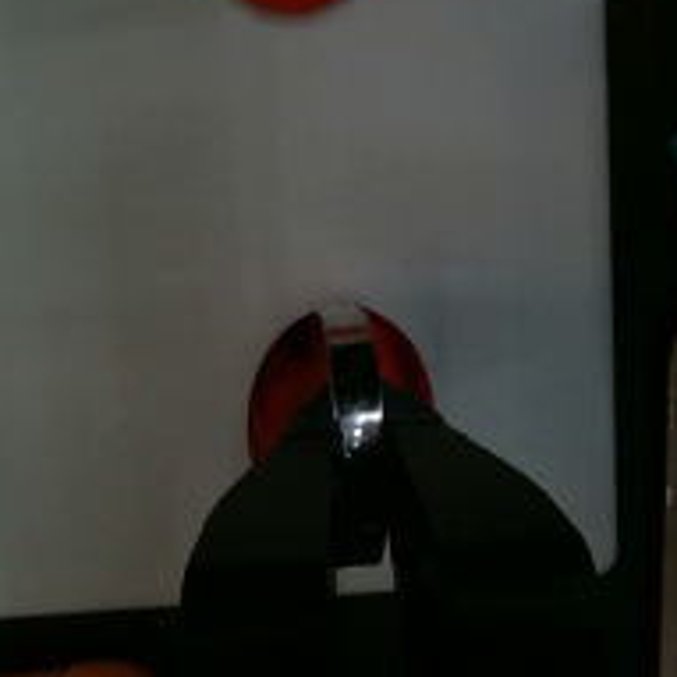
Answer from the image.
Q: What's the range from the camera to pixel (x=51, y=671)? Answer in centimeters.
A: 22.7 centimeters
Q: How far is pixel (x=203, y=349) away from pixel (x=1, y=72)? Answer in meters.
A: 0.106 meters
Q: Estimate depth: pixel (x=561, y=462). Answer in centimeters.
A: 20.8 centimeters
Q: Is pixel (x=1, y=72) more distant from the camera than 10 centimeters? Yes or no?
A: yes
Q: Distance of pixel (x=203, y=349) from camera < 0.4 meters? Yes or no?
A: yes
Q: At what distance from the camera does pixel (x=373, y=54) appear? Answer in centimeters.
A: 19.4 centimeters
